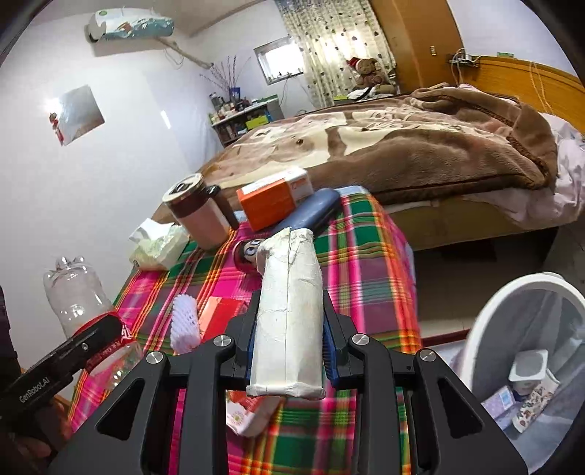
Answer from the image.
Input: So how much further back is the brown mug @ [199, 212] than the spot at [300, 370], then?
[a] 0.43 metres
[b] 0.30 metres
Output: b
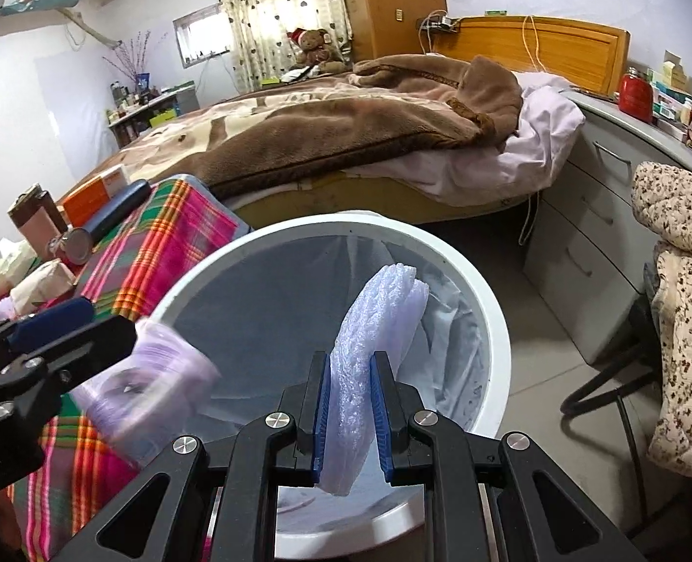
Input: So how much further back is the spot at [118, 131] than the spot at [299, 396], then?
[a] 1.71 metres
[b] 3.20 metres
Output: a
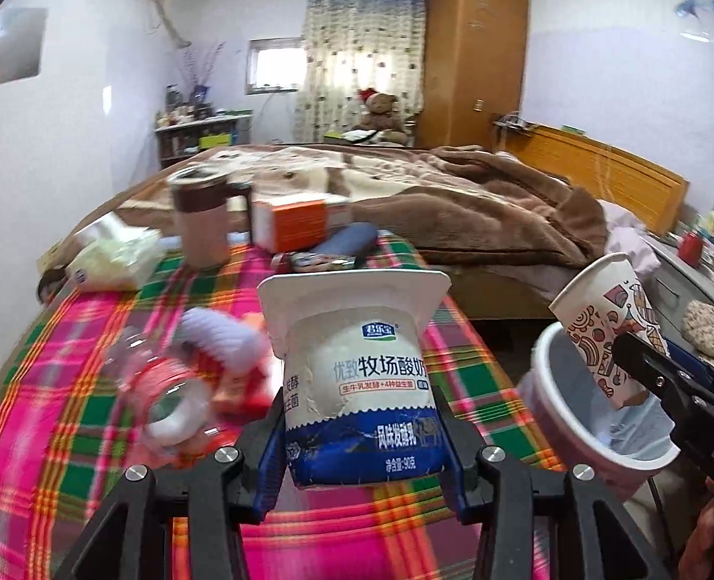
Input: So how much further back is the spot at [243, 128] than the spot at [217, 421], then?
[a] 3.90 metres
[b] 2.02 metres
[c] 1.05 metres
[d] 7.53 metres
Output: b
